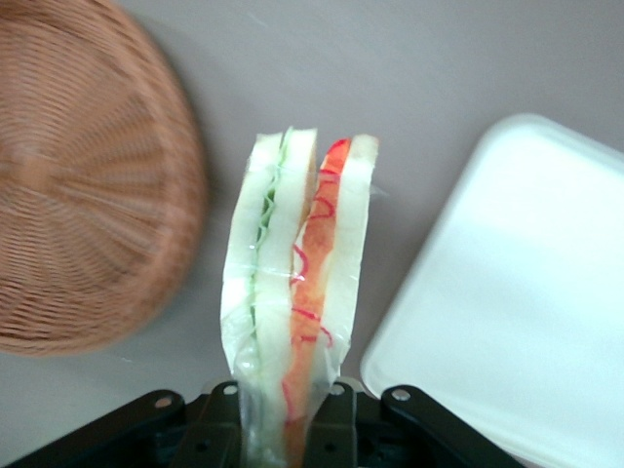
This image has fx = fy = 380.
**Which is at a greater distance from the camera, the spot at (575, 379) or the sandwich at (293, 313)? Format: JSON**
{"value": "spot at (575, 379)"}

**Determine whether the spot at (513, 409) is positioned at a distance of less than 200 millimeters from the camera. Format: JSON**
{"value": false}

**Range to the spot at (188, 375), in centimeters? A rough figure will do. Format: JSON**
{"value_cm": 37}

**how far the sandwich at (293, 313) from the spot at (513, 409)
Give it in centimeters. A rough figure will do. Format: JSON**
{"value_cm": 34}

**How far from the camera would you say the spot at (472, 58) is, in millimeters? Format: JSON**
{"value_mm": 271}

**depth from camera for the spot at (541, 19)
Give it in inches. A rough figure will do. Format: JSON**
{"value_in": 10}

